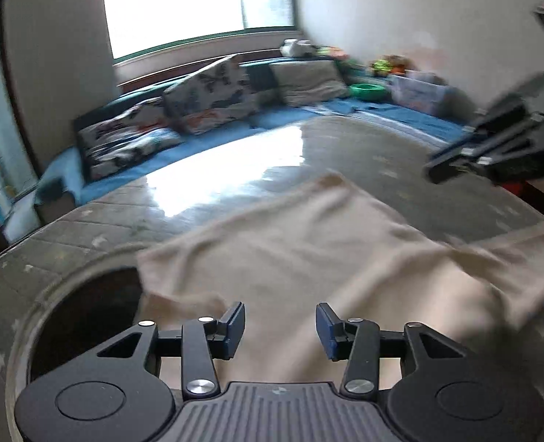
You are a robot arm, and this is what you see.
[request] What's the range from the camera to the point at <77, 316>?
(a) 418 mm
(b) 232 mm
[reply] (b) 232 mm
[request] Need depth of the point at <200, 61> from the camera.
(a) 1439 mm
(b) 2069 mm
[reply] (b) 2069 mm
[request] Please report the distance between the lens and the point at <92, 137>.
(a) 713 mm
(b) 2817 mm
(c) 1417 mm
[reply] (c) 1417 mm
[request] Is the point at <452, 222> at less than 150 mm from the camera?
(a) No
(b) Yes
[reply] (a) No
